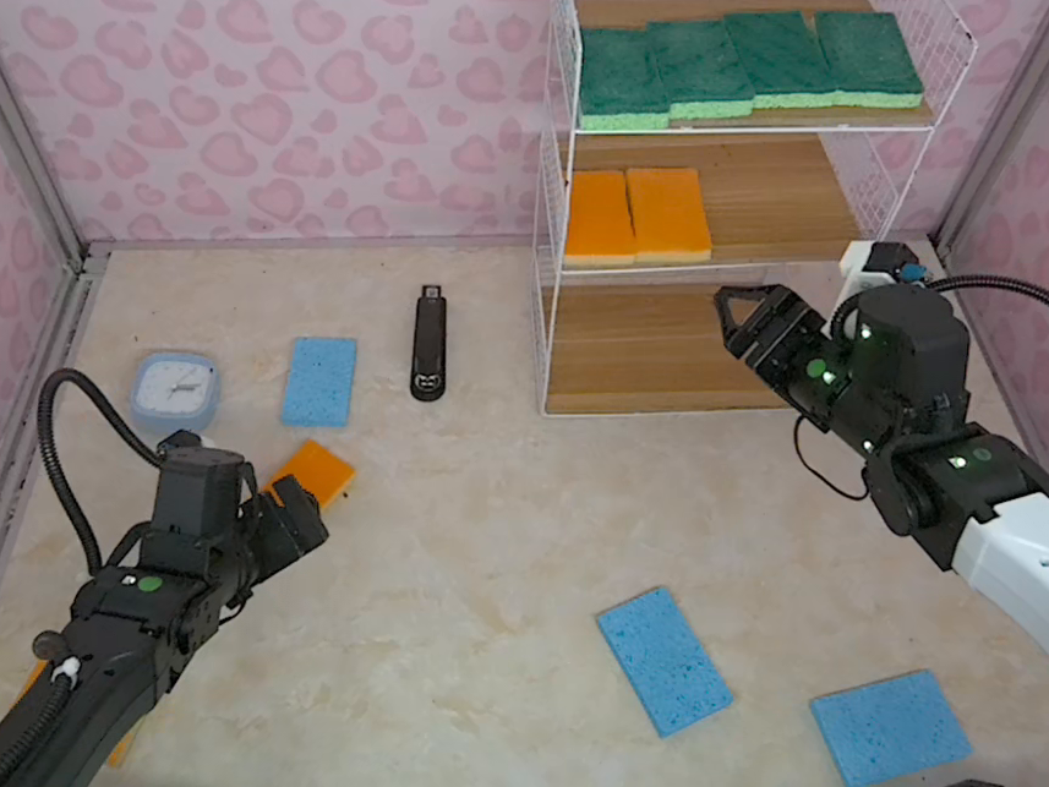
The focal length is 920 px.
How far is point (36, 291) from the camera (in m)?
1.194
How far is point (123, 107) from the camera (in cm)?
110.3
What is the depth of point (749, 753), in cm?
82.6
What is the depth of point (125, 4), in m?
0.996
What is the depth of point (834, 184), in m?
0.934
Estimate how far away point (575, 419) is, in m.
1.053
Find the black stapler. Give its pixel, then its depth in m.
(430, 346), 1.082 m
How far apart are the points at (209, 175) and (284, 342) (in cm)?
24.5
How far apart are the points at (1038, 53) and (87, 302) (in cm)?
118.4
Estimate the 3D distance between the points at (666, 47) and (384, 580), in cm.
58.2
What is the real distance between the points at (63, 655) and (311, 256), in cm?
73.6
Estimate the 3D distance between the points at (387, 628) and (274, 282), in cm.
49.2
